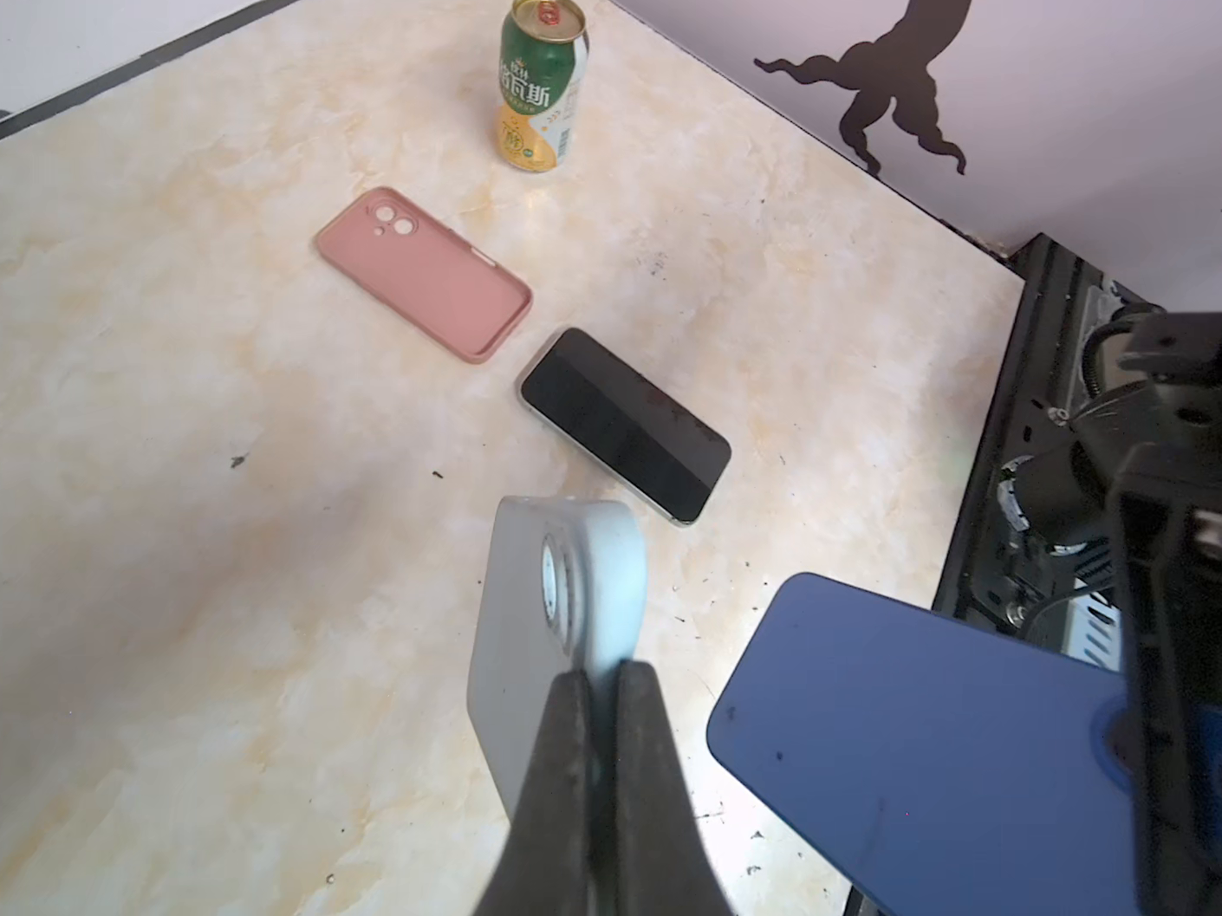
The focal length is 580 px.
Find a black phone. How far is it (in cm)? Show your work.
Location: (624, 425)
Opposite edges: (540, 357), (713, 490)
Span in the image = sqrt((713 - 540)^2 + (490 - 357)^2) = 218 px
Physical span ≈ 14.8 cm
Depth = focal length * physical span / span in the image = 580 * 14.8 / 218 = 39.4 cm
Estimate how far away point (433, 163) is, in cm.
48.7
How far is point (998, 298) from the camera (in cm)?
56.6
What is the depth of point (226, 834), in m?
0.271
